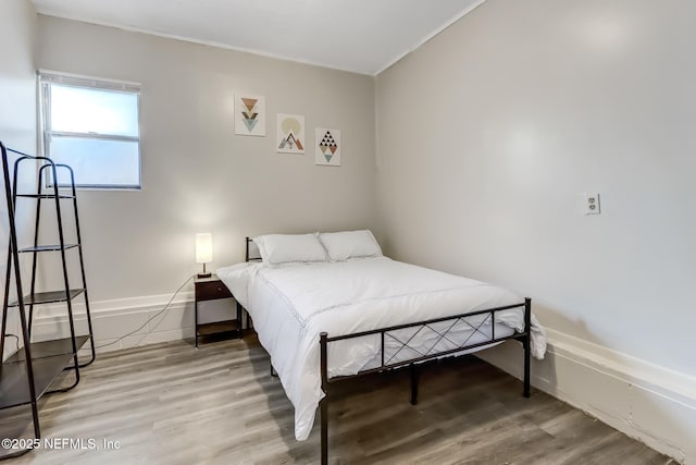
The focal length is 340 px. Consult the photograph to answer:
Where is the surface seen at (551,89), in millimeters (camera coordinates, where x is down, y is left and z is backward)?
(-886, -1268, -2133)

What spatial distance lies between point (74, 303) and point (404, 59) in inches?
146

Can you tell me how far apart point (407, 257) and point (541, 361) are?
5.28 feet

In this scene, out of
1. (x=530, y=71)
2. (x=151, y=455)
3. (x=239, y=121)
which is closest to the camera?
(x=151, y=455)

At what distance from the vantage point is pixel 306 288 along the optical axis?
2.16m

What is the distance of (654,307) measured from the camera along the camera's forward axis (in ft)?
5.60

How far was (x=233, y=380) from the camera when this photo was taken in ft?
7.72

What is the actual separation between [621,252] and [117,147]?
3.73 m

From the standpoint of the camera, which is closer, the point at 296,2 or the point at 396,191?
the point at 296,2

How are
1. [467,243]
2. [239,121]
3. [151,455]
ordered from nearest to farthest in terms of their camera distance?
1. [151,455]
2. [467,243]
3. [239,121]

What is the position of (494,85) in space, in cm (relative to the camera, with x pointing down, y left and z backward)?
(-107, -107, -250)

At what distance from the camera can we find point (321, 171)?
12.2ft

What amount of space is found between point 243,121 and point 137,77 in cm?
92

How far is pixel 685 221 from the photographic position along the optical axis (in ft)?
5.18

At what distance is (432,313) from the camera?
1.83 m

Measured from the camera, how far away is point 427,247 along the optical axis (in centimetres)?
326

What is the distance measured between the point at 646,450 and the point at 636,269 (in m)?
0.87

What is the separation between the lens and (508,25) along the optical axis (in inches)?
93.7

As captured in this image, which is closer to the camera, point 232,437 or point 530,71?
point 232,437

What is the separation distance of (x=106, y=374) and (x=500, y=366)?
2844mm

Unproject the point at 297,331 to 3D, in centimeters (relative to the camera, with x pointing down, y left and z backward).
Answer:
(48, 25, -168)

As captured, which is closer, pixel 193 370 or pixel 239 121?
pixel 193 370

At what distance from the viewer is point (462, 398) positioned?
2.13m
